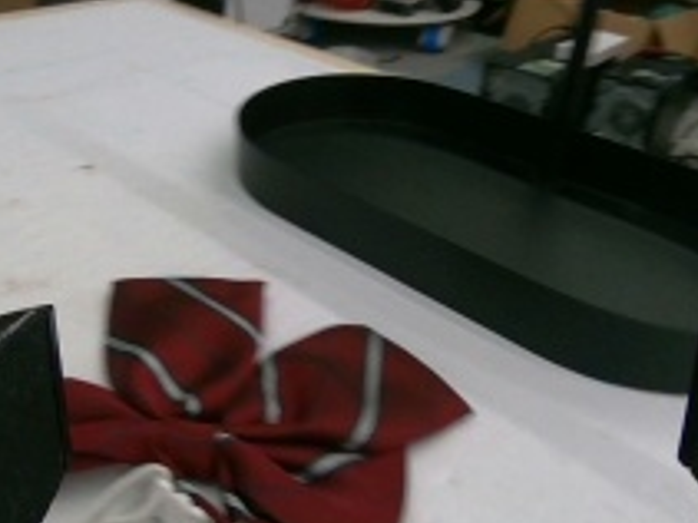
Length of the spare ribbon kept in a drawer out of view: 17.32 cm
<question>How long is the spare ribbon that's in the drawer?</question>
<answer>The spare ribbon is 17.32 cm long.</answer>
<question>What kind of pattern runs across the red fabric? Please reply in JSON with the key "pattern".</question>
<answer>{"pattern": "stripes"}</answer>
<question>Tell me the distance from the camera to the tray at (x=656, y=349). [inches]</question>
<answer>10 inches.</answer>
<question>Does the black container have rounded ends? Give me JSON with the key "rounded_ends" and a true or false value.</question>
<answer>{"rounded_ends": true}</answer>
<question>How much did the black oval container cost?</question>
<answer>Can't tell from the photo.</answer>
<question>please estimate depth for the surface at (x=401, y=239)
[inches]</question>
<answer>12 inches.</answer>
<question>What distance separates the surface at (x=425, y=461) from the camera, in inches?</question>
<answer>9 inches.</answer>
